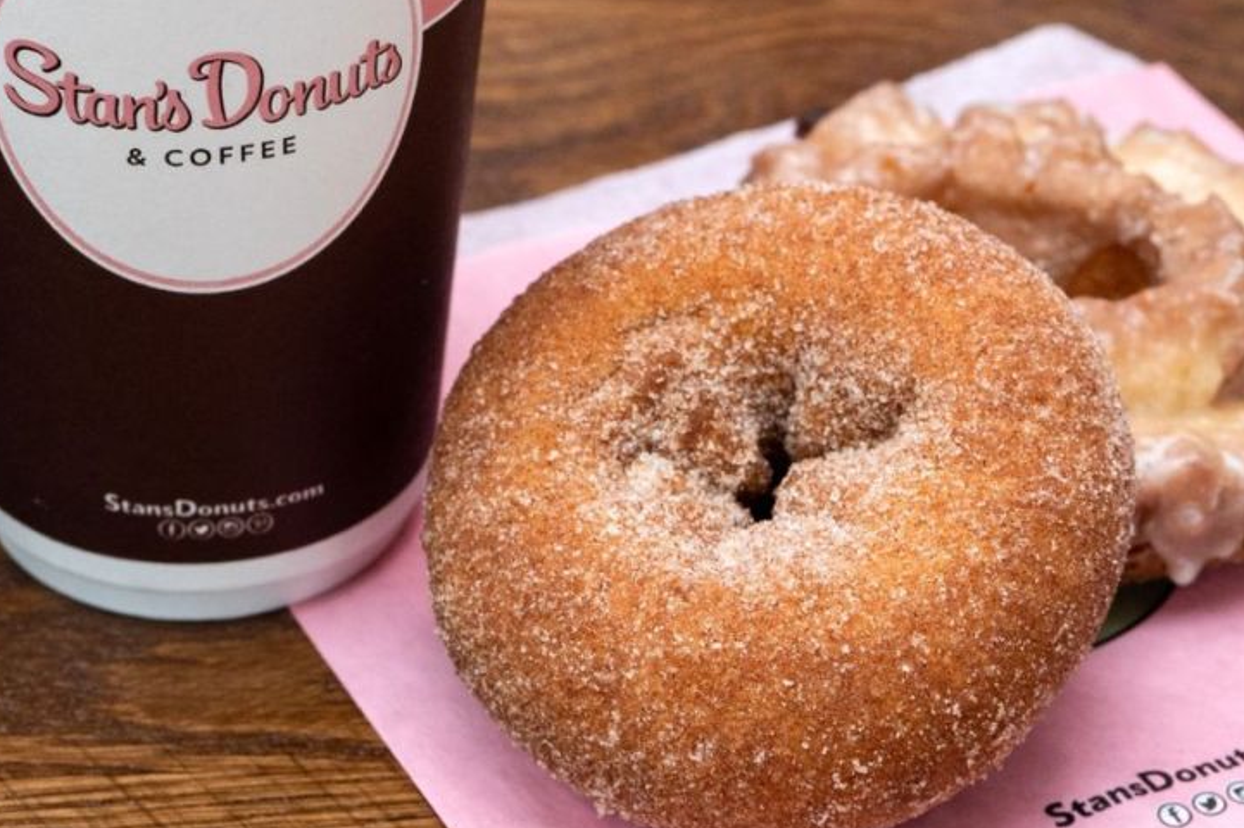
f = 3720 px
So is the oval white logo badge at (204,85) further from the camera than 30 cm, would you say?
Yes
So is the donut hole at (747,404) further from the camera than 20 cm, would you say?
Yes
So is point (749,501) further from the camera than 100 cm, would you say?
No
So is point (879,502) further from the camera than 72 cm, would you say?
No
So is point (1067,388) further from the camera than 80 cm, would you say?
No
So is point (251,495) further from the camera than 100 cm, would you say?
No
